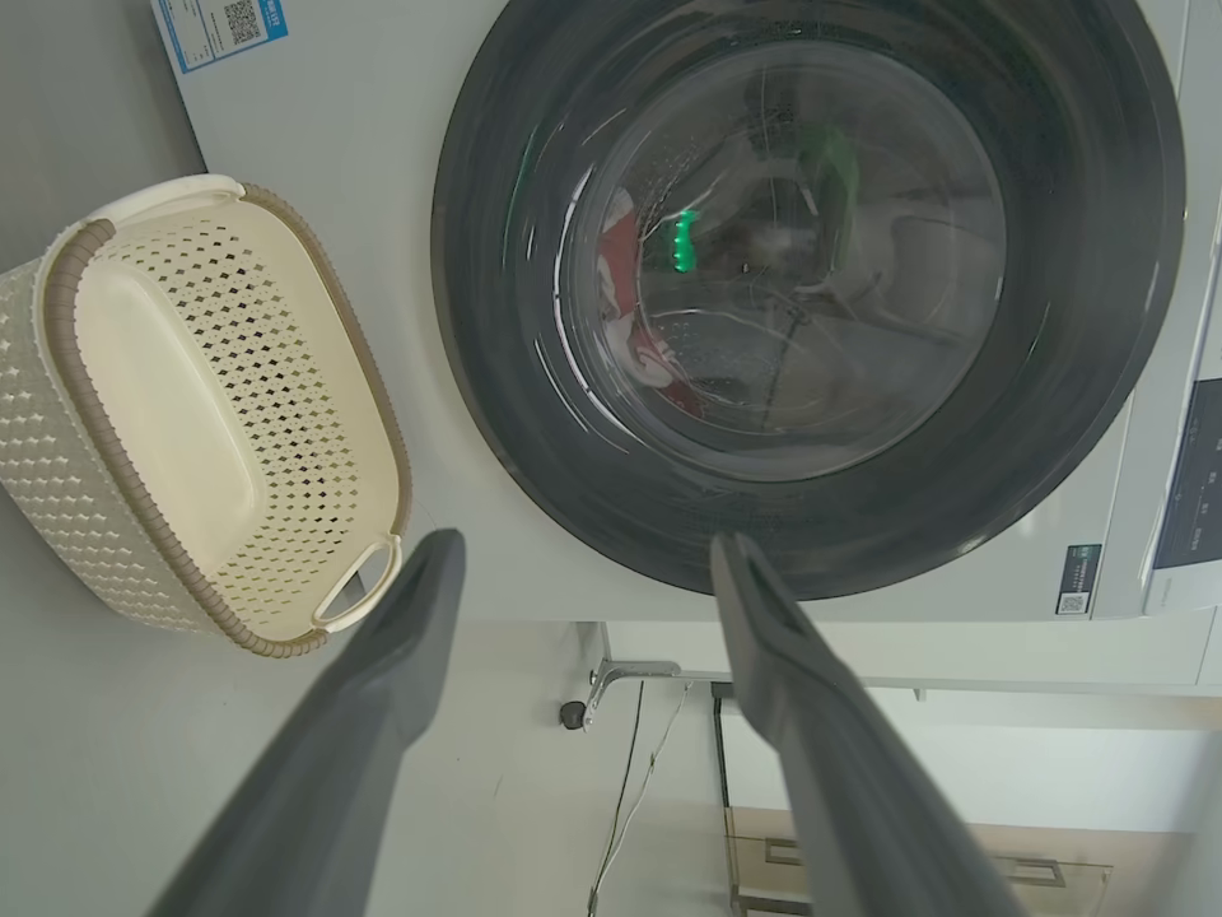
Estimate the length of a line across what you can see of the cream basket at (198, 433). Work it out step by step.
Real span ≈ 25.2 cm
Edge pixels: (43, 536), (358, 328)
Span in pixels = √((358 − 43)² + (536 − 328)²) = 377 px
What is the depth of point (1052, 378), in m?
0.402
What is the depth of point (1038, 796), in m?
3.485
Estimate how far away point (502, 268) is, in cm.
45.1
